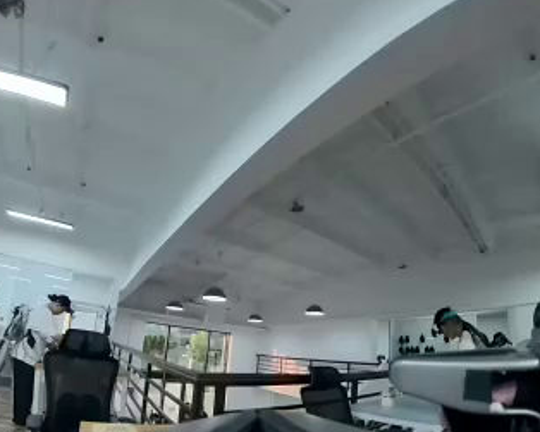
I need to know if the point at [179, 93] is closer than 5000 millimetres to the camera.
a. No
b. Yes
b

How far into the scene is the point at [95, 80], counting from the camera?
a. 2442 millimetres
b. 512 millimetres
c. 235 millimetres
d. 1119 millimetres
a

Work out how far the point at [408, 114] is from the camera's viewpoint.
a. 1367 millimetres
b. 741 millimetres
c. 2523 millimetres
c

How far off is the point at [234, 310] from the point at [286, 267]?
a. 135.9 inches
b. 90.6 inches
b

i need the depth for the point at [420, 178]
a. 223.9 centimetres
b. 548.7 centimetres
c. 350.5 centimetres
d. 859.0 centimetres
c

